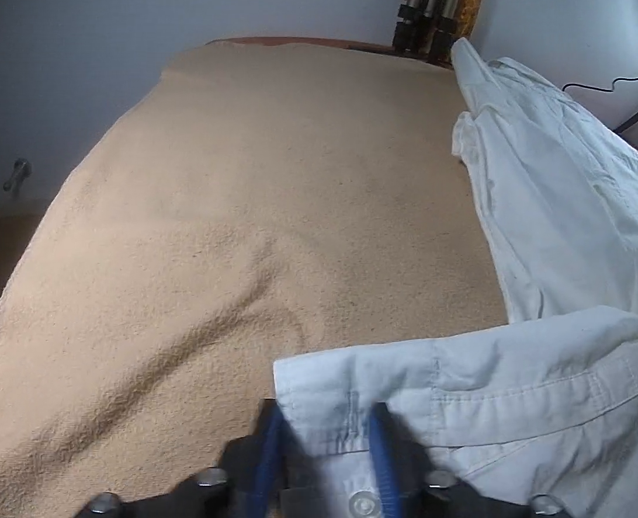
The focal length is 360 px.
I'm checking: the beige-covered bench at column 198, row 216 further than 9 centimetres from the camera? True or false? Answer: True.
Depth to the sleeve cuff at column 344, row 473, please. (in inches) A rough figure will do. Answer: 4 inches.
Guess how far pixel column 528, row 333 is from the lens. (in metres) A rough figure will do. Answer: 0.12 metres.
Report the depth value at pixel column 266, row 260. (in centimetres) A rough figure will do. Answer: 16 centimetres.
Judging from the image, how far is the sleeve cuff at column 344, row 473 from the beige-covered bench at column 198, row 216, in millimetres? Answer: 136 millimetres.
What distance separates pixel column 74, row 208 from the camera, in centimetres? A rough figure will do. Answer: 17 centimetres.
